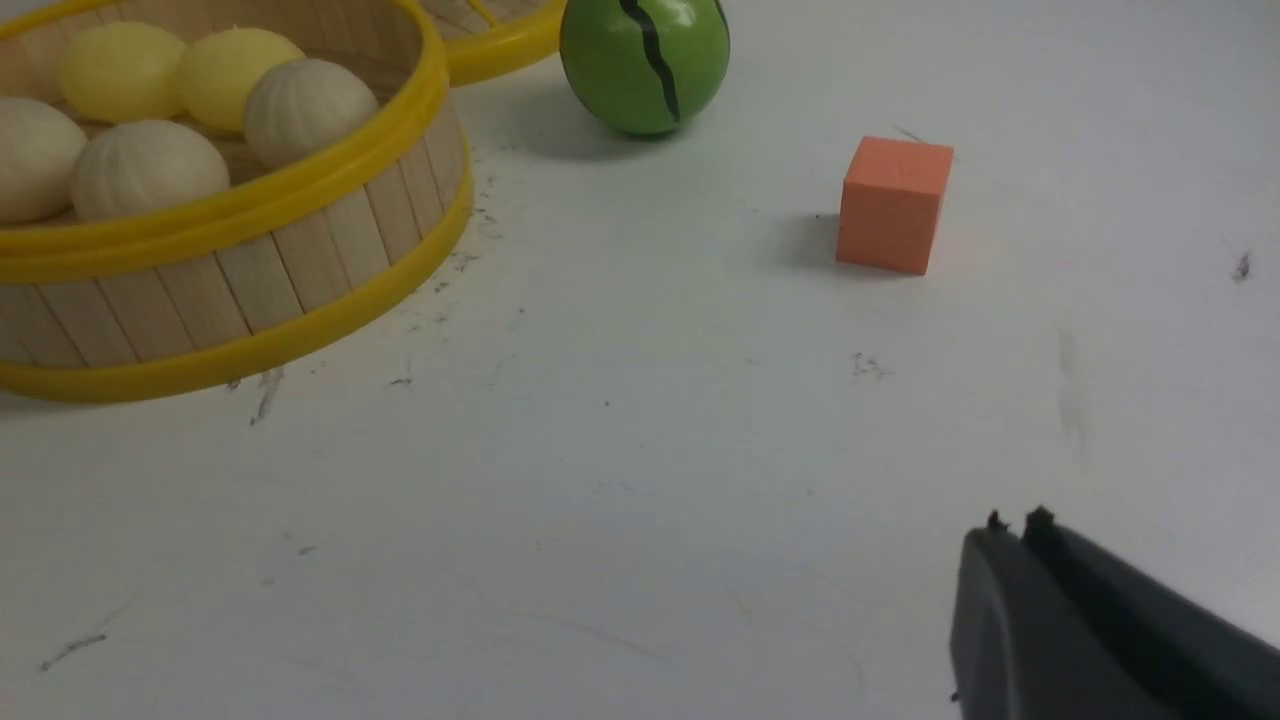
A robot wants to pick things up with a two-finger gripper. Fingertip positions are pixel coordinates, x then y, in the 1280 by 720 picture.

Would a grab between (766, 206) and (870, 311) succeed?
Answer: No

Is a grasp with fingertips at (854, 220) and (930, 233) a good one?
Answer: No

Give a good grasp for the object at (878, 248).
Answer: [[818, 216], [969, 237]]

